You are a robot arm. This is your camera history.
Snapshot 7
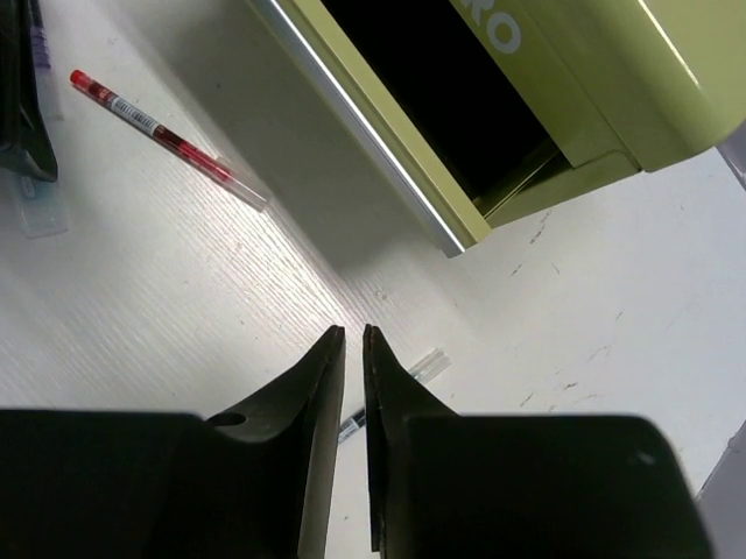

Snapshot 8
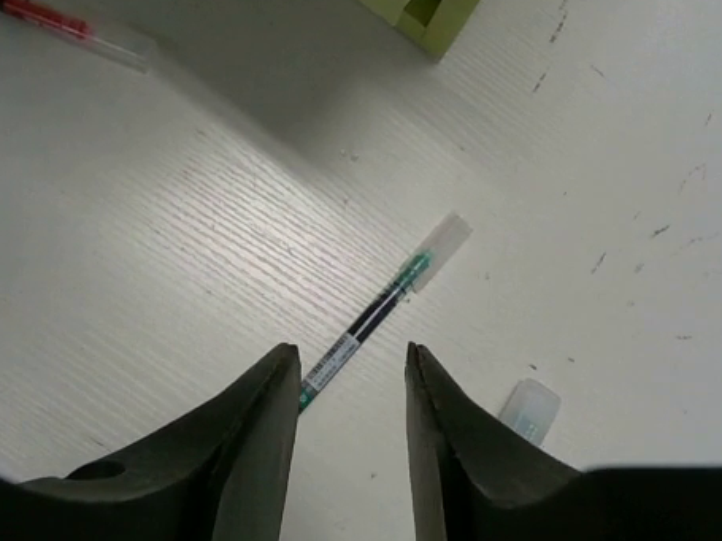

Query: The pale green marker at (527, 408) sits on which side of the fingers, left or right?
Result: right
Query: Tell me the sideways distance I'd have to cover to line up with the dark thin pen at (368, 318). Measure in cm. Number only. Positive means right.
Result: 0.1
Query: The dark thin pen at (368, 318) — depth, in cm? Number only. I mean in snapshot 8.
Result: 30.1
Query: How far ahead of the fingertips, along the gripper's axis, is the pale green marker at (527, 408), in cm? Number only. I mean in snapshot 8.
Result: 7.1
